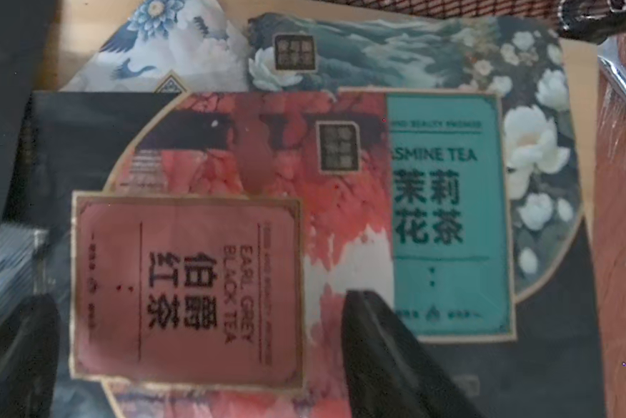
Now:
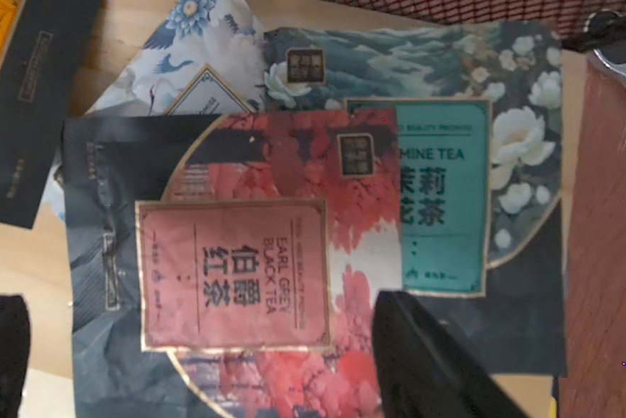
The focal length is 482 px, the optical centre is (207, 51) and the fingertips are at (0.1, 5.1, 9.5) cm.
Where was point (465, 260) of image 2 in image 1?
[491, 292]
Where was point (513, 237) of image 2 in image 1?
[539, 260]
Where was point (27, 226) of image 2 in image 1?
out of view
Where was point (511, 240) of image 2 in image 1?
[537, 265]
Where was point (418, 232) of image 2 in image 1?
[434, 254]
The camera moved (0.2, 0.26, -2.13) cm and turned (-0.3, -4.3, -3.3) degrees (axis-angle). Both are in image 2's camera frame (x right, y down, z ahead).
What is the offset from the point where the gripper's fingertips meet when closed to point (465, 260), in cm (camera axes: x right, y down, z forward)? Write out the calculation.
In image 1: (491, 292)
Lens distortion: small
Corrected for the turn = (491, 292) rotated by (0.3, 4.3, 3.3) degrees = (526, 318)
Parallax in x = 526 - 465 = 61 px
Pixels from centre = 526 - 207 = 319 px
Depth = (focal length × move right - pixels from centre × move ahead) / parallax = (482 × 0.2 - 319 × (-2.13)) / 61 = (96.4 - (-679.47)) / 61 = 775.87 / 61 = 12.7 cm
Right of the camera ≈ 6.8 cm
Down from the camera ≈ 5.1 cm
Offset = (right, down, depth) - fingertips = (6.8, 5.1, 12.7) - (0.1, 5.1, 9.5) = (6.7, 0.0, 3.2) cm
Between the fingers? no
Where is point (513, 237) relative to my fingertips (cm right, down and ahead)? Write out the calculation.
In image 1: (539, 260)
Lens distortion: small
Corrected for the turn = (539, 260) rotated by (0.3, 4.3, 3.3) degrees = (581, 290)
Parallax in x = 581 - 513 = 68 px
Pixels from centre = 581 - 207 = 374 px
Depth = (focal length × move right - pixels from centre × move ahead) / parallax = (482 × 0.2 - 374 × (-2.13)) / 68 = (96.4 - (-796.62)) / 68 = 893.02 / 68 = 13.1 cm
Right of the camera ≈ 8.4 cm
Down from the camera ≈ 4.7 cm
Offset = (right, down, depth) - fingertips = (8.4, 4.7, 13.1) - (0.1, 5.1, 9.5) = (8.3, -0.4, 3.6) cm
Between the fingers? no
